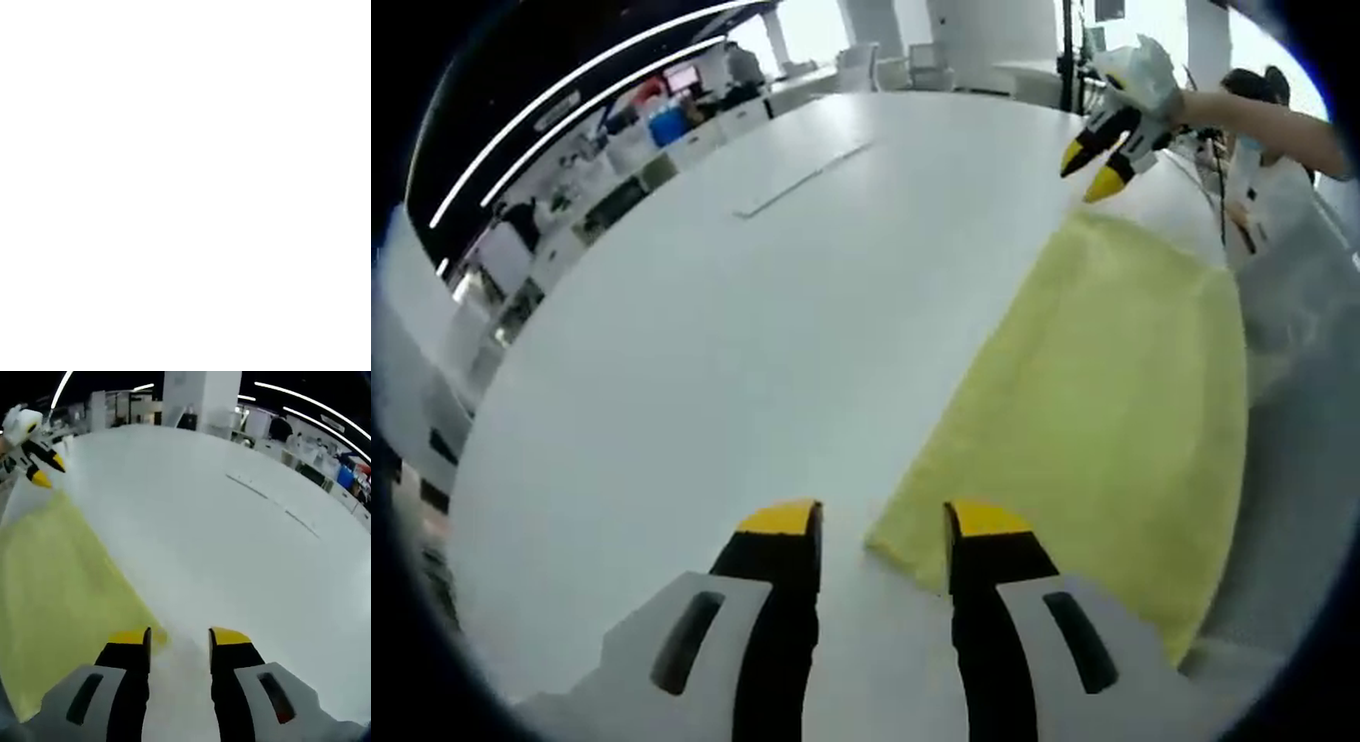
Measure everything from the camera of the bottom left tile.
camera range to the surface at [168, 607] = 0.153 meters
measured distance the garment located at [51, 595] to the surface at [70, 559] = 0.053 meters
camera range to the surface at [127, 548] = 0.195 meters
measured distance the white table located at [259, 550] to the surface at [268, 611] = 0.094 meters
the white table located at [259, 550]/the garment located at [51, 595] closer to camera = the garment
